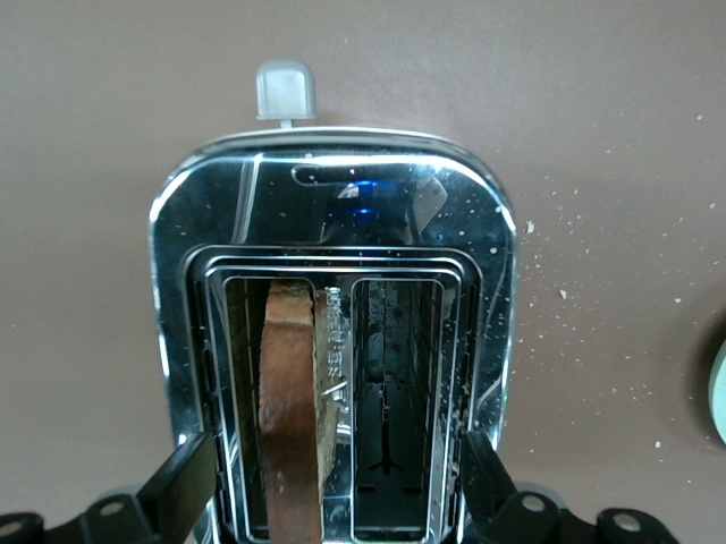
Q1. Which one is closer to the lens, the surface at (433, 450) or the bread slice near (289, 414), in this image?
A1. The bread slice near (289, 414).

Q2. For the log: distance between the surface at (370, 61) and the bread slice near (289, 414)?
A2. 267 millimeters.

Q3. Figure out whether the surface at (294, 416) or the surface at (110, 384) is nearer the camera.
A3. The surface at (294, 416).

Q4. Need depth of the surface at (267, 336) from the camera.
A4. 158 millimeters.

